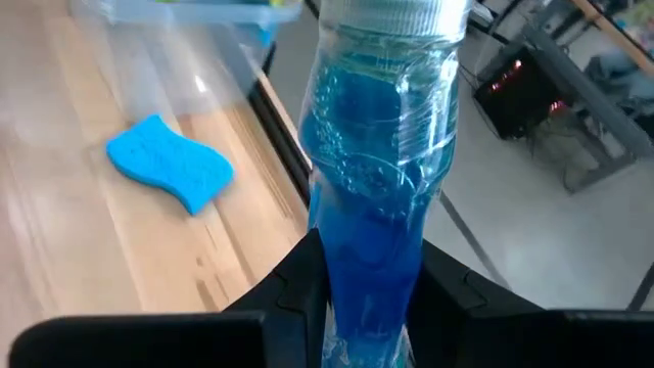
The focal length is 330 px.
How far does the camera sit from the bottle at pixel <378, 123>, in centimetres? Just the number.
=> 7.2
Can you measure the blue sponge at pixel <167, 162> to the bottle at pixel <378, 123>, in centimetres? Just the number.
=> 30.9
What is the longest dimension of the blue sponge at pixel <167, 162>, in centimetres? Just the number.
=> 10.9
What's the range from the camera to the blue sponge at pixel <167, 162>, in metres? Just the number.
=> 0.327
